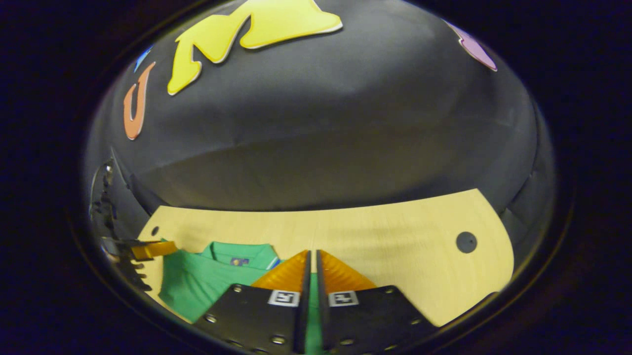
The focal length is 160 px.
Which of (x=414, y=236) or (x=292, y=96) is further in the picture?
(x=414, y=236)

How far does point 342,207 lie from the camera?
33.9 centimetres

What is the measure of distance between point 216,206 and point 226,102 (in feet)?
1.046

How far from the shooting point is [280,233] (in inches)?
11.65

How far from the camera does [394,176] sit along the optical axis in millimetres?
271

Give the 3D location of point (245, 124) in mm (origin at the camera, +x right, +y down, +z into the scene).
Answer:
(-112, -101, 218)

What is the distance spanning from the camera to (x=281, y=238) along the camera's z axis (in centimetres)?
28.6

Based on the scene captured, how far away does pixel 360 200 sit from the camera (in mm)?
322

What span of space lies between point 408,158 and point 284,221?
0.283m

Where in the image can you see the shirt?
[197, 279]

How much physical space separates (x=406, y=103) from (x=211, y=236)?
0.493 metres

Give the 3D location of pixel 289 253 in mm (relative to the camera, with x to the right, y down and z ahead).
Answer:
(-49, 146, 255)

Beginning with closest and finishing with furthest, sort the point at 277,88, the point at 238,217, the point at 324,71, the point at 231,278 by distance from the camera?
the point at 324,71
the point at 277,88
the point at 231,278
the point at 238,217

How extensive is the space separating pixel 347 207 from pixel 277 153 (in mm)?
196

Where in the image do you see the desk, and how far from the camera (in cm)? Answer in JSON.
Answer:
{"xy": [395, 247], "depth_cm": 22.4}

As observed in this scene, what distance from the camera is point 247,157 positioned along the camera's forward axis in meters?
0.258

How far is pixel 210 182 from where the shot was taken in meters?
0.309

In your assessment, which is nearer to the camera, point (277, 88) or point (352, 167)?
point (277, 88)

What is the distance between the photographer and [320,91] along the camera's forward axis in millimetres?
180
